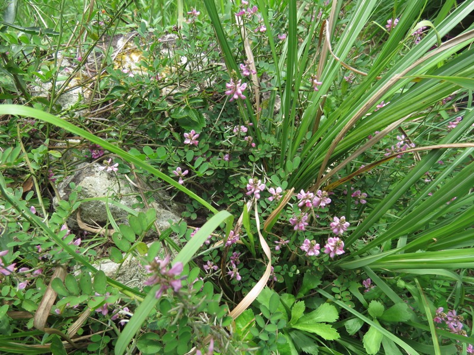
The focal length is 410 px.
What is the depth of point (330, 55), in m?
0.52
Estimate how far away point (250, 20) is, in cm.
52.4
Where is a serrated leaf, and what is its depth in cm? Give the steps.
Location: (319, 330)
Edges: (294, 324), (339, 335)
Apparent span = √((339 − 294)² + (335 − 324)²) = 46 px
Real span ≈ 4.7 cm
Depth = focal length × real span / apparent span = 410 × 4.7 / 46 = 41.9 cm
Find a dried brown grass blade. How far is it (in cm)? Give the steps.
Location: (261, 280)
Edges: (235, 318), (255, 200)
Apparent span = √((255 − 235)² + (318 − 200)²) = 120 px
Real span ≈ 11.0 cm
Depth = focal length × real span / apparent span = 410 × 11.0 / 120 = 37.6 cm
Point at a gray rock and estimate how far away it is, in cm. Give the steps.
Location: (111, 191)
Edges: (60, 183), (178, 219)
Apparent span = √((178 − 60)² + (219 − 183)²) = 123 px
Real span ≈ 14.6 cm
Depth = focal length × real span / apparent span = 410 × 14.6 / 123 = 48.7 cm
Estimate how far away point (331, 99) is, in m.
0.56
